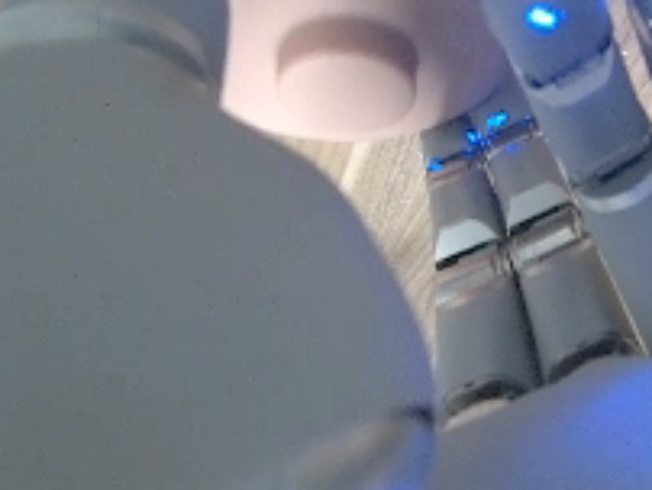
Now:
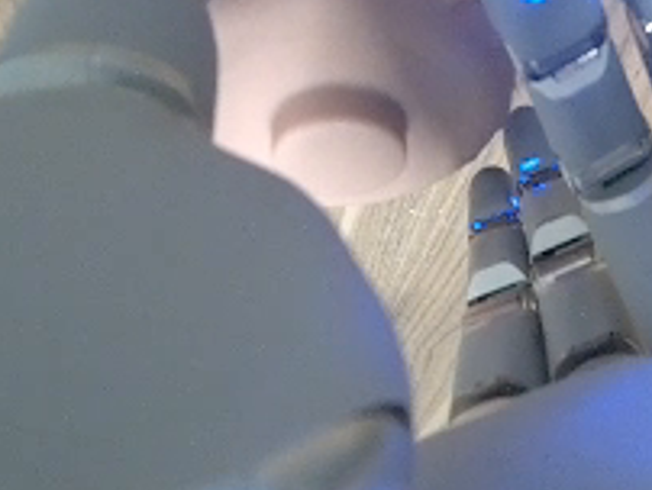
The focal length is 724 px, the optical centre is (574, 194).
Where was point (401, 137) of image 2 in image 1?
[411, 74]
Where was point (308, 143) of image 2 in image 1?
[314, 76]
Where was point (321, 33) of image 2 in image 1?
out of view
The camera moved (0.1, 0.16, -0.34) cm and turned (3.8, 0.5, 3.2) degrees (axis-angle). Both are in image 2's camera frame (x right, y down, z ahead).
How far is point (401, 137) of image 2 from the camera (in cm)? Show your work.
Same point in image 1: (411, 74)
Lens distortion: small, but non-square pixels can throw off triangulation
Depth by eye ≈ 13.9 cm
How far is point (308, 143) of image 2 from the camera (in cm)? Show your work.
Same point in image 1: (314, 76)
Lens distortion: small, but non-square pixels can throw off triangulation
Depth by eye ≈ 13.3 cm
